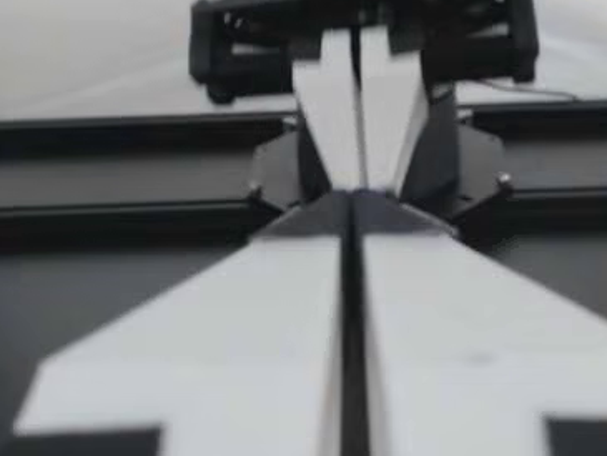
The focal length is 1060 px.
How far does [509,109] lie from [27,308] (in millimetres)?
425

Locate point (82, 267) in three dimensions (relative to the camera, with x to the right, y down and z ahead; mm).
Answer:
(-152, 27, 743)

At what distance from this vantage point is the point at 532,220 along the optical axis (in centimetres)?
74.6

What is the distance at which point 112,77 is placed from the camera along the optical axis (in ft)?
3.15

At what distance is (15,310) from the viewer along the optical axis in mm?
704

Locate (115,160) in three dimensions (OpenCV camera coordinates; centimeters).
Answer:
(-15.6, -5.7, 89.4)

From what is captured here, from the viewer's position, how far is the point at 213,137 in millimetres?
919

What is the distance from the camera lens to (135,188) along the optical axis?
0.85m

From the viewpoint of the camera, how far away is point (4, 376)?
2.111 feet

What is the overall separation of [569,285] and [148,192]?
13.40 inches

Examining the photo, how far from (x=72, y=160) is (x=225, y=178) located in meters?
0.14

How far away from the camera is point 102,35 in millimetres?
943

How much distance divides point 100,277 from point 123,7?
0.30 meters

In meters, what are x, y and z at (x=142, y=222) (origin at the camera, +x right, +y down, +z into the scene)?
(-0.116, -0.004, 0.777)

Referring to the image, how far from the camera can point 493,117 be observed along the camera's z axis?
88.8cm

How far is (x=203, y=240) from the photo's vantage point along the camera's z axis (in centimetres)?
75.9

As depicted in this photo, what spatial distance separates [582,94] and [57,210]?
18.63 inches
